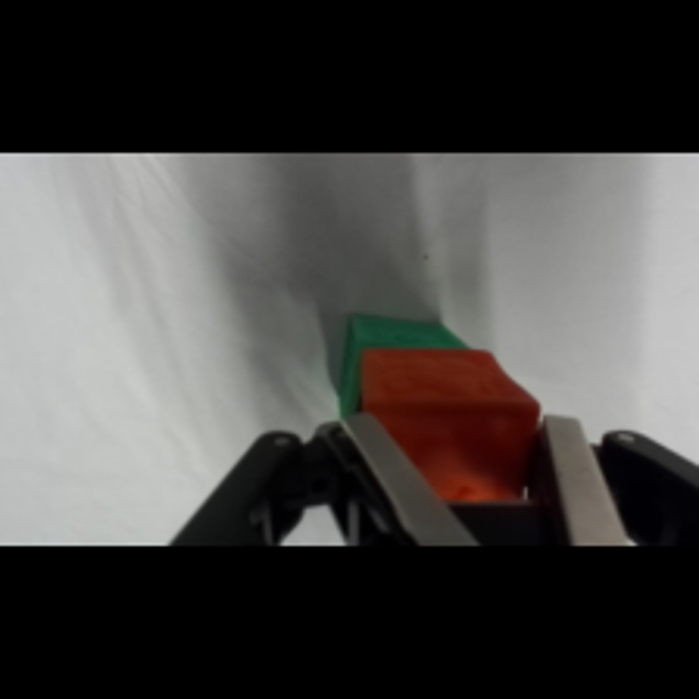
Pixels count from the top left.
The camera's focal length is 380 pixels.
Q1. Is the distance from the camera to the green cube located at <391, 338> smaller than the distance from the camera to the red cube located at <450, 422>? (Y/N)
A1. N

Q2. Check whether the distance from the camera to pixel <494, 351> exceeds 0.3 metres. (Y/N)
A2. N

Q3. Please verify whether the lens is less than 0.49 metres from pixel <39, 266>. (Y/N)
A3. Y

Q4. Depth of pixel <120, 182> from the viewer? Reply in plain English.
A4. From the look of it, pixel <120, 182> is 0.193 metres from the camera.

